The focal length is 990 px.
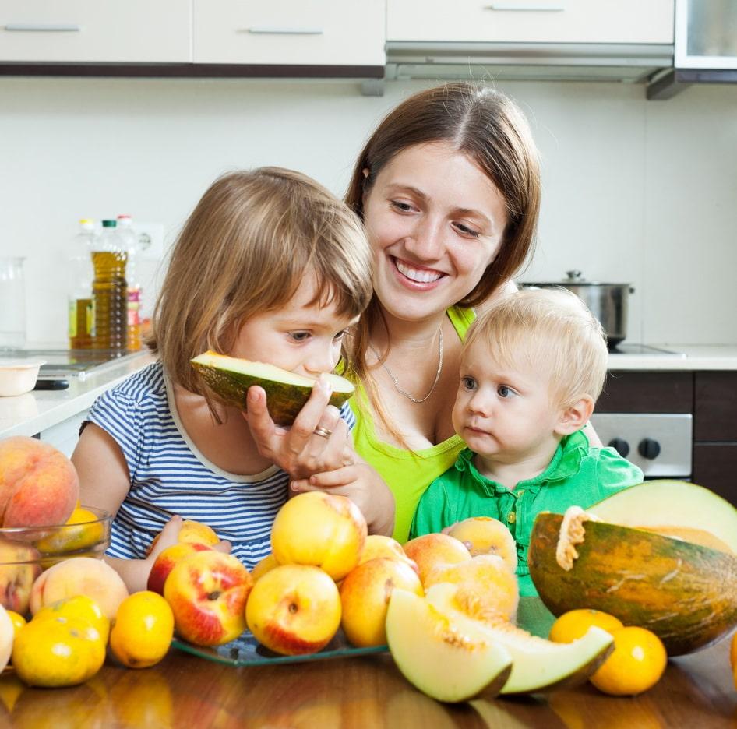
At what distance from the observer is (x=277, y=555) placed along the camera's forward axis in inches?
27.3

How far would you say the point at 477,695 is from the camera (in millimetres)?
592

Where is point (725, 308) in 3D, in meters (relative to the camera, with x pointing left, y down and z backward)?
(-1.19, -0.19, -3.29)

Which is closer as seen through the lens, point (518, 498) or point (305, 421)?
point (305, 421)

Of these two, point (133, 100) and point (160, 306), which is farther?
point (133, 100)

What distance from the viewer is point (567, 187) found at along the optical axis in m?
3.27

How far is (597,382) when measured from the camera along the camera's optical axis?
1472 mm

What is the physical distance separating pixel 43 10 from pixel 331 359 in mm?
2084

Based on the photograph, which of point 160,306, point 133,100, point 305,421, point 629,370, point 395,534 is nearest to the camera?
point 305,421

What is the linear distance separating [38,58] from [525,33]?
1371mm

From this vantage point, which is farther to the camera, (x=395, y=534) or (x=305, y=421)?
(x=395, y=534)

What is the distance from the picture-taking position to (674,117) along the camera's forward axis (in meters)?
3.26

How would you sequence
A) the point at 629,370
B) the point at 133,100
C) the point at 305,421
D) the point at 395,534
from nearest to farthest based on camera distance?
the point at 305,421 < the point at 395,534 < the point at 629,370 < the point at 133,100

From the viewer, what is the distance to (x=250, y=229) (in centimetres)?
112

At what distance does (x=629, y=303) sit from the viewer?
10.8 ft

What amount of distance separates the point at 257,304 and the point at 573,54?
2059mm

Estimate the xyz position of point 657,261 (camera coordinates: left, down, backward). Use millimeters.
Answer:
(-962, -343, -3295)

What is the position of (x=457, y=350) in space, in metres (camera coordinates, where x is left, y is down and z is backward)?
(-0.16, -0.03, -1.78)

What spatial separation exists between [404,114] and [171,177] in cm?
177

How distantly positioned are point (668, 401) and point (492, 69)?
3.76 feet

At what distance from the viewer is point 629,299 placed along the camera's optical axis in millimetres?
3295

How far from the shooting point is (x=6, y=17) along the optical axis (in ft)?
9.07

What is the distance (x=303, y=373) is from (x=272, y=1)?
6.40 feet
